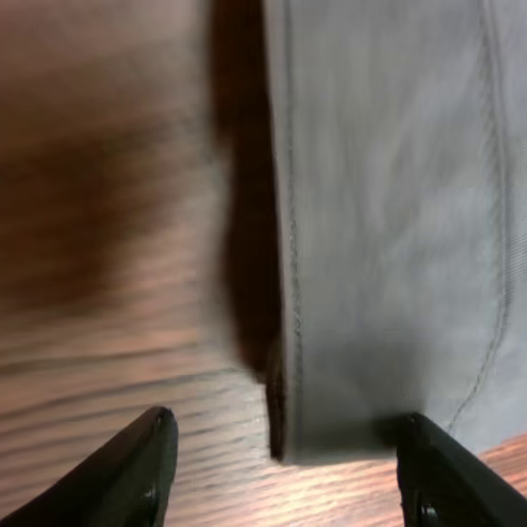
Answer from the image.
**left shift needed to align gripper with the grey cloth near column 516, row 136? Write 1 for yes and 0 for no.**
0

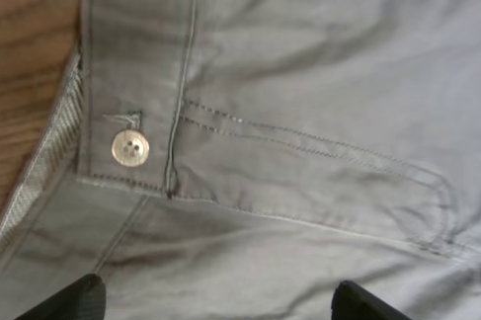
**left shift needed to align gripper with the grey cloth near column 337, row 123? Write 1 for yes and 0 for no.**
0

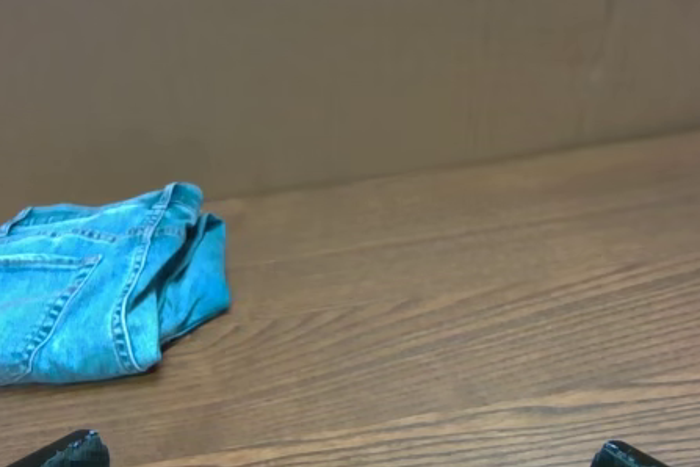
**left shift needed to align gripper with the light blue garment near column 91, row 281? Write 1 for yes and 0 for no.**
1

